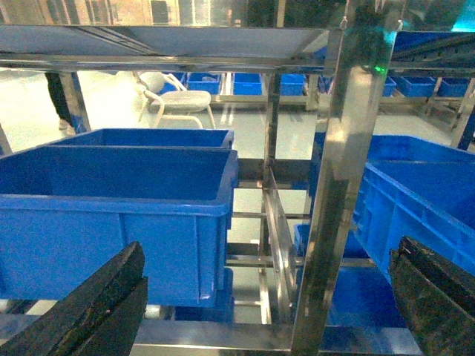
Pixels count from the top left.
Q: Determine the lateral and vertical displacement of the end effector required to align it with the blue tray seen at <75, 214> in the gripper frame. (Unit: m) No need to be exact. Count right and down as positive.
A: [-0.23, 0.16]
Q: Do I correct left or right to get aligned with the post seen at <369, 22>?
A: right
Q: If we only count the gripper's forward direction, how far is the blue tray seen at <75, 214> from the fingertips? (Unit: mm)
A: 240
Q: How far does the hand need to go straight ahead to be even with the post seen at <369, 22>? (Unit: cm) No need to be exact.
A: 14
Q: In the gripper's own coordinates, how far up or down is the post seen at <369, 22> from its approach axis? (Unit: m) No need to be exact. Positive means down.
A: -0.06
